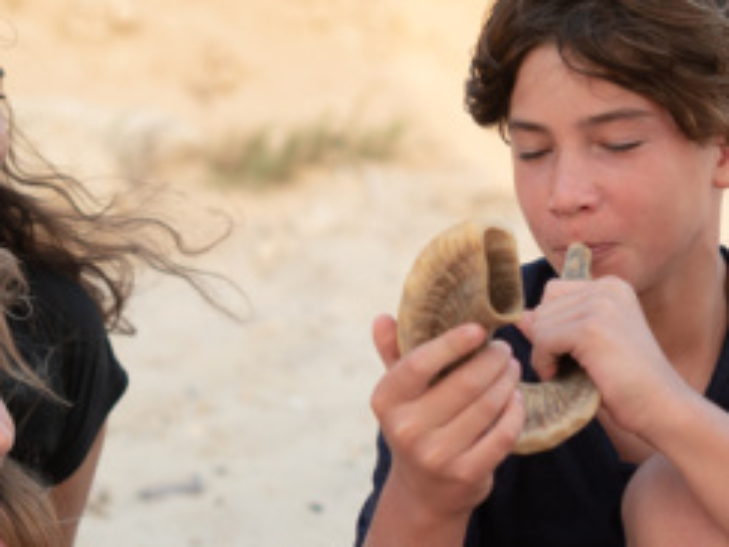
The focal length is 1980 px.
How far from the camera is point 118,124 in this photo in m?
9.31

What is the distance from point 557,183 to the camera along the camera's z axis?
2.95 meters

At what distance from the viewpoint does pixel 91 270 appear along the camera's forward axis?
3729 mm

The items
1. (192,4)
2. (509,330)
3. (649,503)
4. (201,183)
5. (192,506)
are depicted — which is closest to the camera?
(649,503)

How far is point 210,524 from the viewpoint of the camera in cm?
577

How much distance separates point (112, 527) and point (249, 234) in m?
3.07

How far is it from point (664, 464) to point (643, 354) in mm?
235

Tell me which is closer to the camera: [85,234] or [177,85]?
[85,234]

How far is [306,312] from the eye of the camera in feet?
25.8

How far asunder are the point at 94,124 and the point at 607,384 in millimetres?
6975

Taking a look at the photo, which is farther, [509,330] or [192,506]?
[192,506]

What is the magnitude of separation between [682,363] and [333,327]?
182 inches

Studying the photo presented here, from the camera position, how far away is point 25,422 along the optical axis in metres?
3.46

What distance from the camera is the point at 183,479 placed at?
6165 mm

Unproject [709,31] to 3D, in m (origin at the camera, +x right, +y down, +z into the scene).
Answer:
(0.53, -0.37, 3.02)

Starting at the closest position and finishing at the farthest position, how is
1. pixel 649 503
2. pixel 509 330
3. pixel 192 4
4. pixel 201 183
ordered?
pixel 649 503
pixel 509 330
pixel 201 183
pixel 192 4

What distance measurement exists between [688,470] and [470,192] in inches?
270

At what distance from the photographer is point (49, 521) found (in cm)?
313

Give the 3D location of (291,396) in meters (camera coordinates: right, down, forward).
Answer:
(-0.26, 0.43, 6.97)

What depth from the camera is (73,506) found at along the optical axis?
3684mm

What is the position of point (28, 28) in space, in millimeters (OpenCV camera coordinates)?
(-1737, -1263, 10365)

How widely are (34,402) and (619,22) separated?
123 centimetres

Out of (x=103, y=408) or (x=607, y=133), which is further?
(x=103, y=408)
